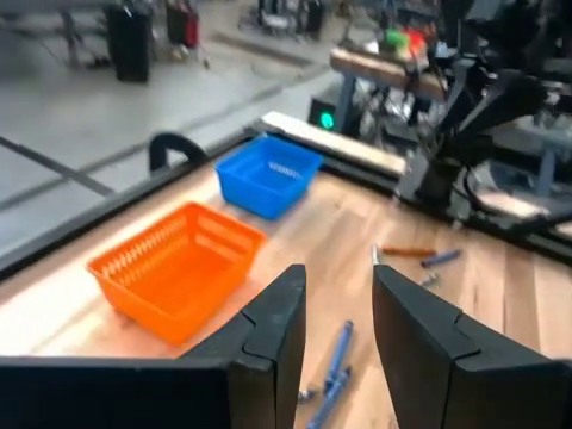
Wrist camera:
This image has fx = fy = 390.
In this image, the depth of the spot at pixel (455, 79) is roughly 43.9 cm.
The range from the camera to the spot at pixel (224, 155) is 70.0 cm.
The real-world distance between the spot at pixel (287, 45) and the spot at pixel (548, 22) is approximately 522.9 cm.
